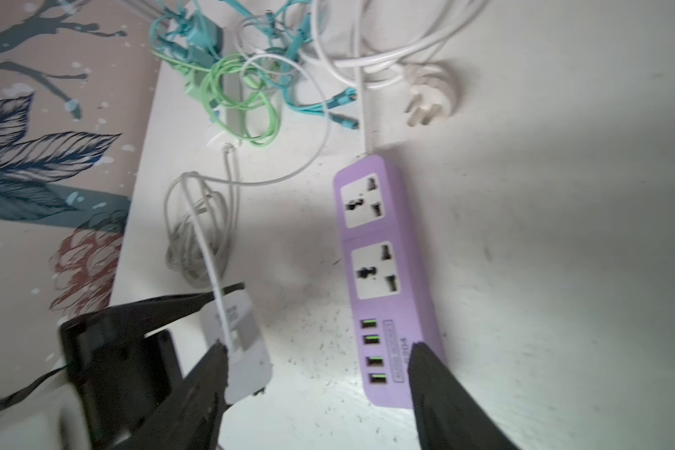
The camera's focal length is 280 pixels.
### what is distance of the white plug at x=433, y=101 to the camera
I need it in inches. A rough figure will do.
Roughly 8 inches.

### How much distance separates the camera from the purple power strip? I need it in inches. A rough figure will do.
7 inches.

### will need to grip the purple power strip, how wide is it
I need it in inches. A rough figure will do.
Approximately 2 inches.

